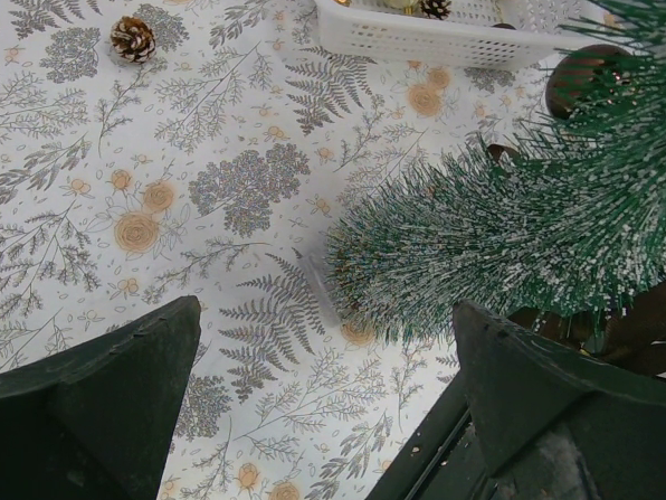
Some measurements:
1. The point at <66, 380> closer than 0.05 m to the lens?
Nope.
2. Is distance camera to the point at <317, 298> smaller than 0.2 m?
Nope.
3. The point at <407, 437>: less than 0.7 m from camera?
Yep.
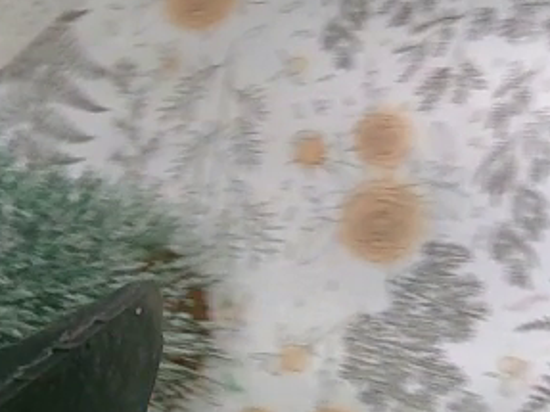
4. The point at <100, 98> closer than 0.27 m to the lens?
Nope.
5. Is distance camera to the point at <171, 411> smaller than 0.17 m?
Nope.
6. The point at <294, 280>: less than 0.25 m from camera?
Nope.
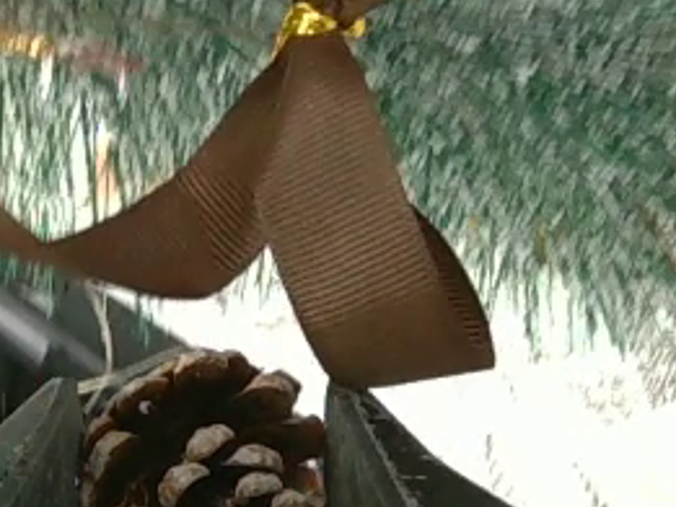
7. The point at <672, 293> closer than 0.7 m to the lens?
Yep.
8. Is distance camera to the point at <387, 503> smaller than 0.061 m?
Nope.
9. The point at <589, 472>: less than 0.7 m from camera?
Yep.
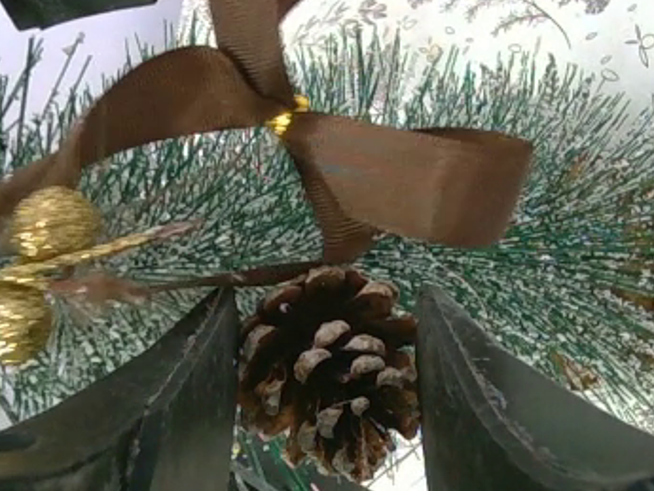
10. The point at <649, 414> closer than 0.7 m to the lens?
Yep.
11. Is distance camera to the point at <103, 433> smaller than 0.04 m?
Nope.
12. The point at <345, 224>: less than 0.22 m from camera?
Yep.
